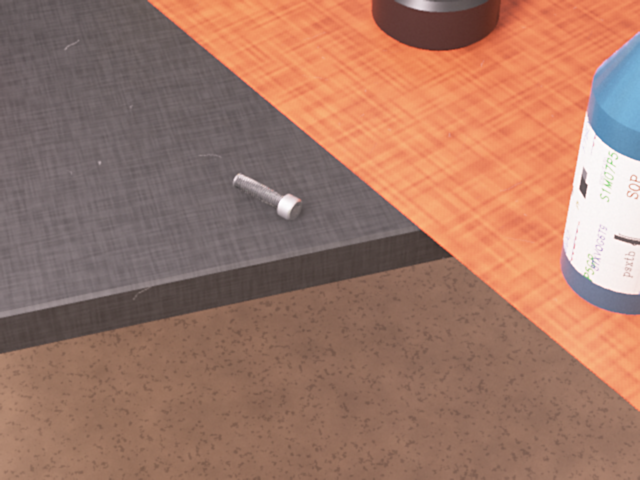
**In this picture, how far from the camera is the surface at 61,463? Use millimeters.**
1551

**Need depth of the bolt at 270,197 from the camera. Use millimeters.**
722

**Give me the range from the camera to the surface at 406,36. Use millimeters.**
820

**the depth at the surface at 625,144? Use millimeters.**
608

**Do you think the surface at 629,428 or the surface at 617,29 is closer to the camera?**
surface at 617,29

